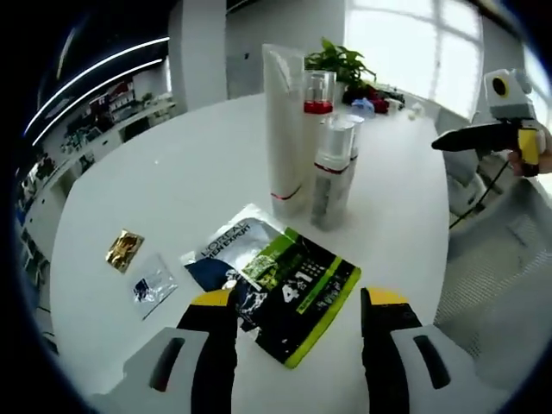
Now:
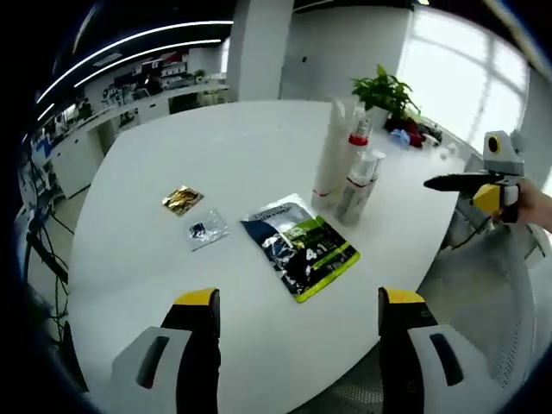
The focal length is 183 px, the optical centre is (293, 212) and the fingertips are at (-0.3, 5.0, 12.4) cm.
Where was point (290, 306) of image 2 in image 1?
[278, 377]
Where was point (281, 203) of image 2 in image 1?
[234, 223]
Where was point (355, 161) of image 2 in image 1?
[321, 135]
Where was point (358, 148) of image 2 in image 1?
[321, 117]
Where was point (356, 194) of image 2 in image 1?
[334, 184]
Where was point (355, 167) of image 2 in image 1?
[324, 144]
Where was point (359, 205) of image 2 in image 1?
[341, 199]
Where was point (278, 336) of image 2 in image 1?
out of view
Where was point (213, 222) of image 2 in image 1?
[156, 274]
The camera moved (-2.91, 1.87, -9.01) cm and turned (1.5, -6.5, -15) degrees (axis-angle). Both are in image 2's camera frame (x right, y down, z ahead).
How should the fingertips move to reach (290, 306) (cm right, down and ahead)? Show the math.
Same point in image 1: (278, 377)
Lens distortion: too large to triangulate
Depth by eye: about 19.1 cm
Right of the camera: about -0.4 cm
Down from the camera: about 10.9 cm
Offset = (right, down, depth) - fingertips = (-0.4, 10.9, 19.1) - (-0.3, 5.0, 12.4) = (-0.1, 5.9, 6.7) cm
Would closing now pinch that exact spot? no
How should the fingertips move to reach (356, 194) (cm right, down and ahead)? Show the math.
Same point in image 1: (334, 184)
Lens distortion: small
Without the rotation = (334, 184) rotated by (-1.5, 6.5, 15) degrees = (362, 203)
Parallax in y = 203 - 194 = 9 px, too small to triangulate
Depth by eye: about 25.1 cm
Right of the camera: about 9.0 cm
Down from the camera: about -2.6 cm
Offset = (right, down, depth) - fingertips = (9.0, -2.6, 25.1) - (-0.3, 5.0, 12.4) = (9.3, -7.6, 12.7) cm
Would closing now pinch that exact spot? no
